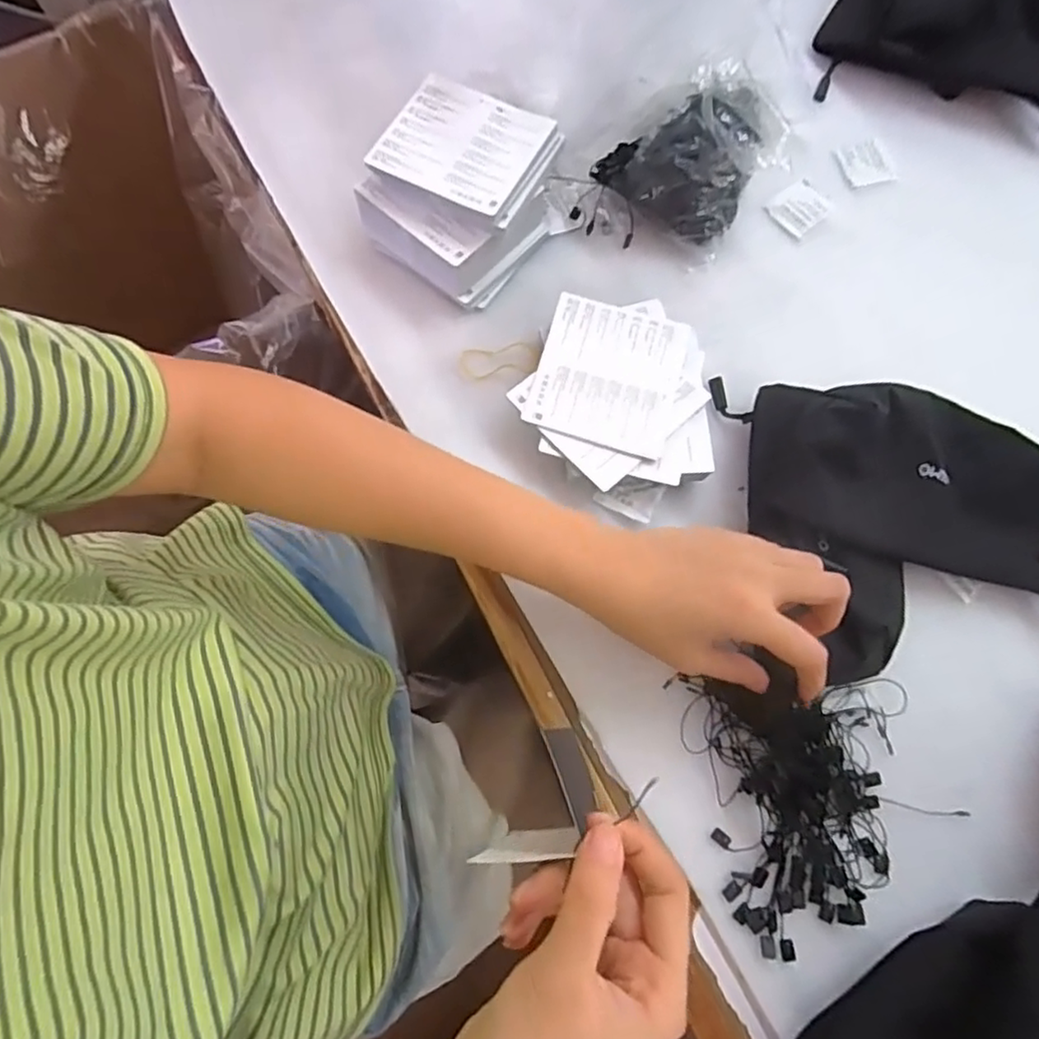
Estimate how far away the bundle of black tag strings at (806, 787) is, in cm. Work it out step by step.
Edges: (773, 656), (773, 961)
True span ≈ 16.9 cm
Apparent span = 961 - 656 = 305 px
Focal length ≈ 660 px
Depth = focal length * true span / apparent span = 660 * 16.9 / 305 = 36.6 cm
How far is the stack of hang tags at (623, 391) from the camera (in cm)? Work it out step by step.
Edges: (506, 393), (709, 393)
True span ≈ 13.4 cm
Apparent span = 709 - 506 = 203 px
Depth = focal length * true span / apparent span = 660 * 13.4 / 203 = 43.6 cm
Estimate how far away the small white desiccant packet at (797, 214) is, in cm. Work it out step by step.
Edges: (778, 226), (817, 191)
True span ≈ 4.0 cm
Apparent span = sqrt((817 - 778)^2 + (226 - 191)^2) = 52 px
Depth = focal length * true span / apparent span = 660 * 4.0 / 52 = 50.8 cm
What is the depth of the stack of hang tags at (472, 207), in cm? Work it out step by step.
Edges: (552, 118), (434, 287)
True span ≈ 14.6 cm
Apparent span = sqrt((552 - 434)^2 + (287 - 118)^2) = 206 px
Depth = focal length * true span / apparent span = 660 * 14.6 / 206 = 46.8 cm
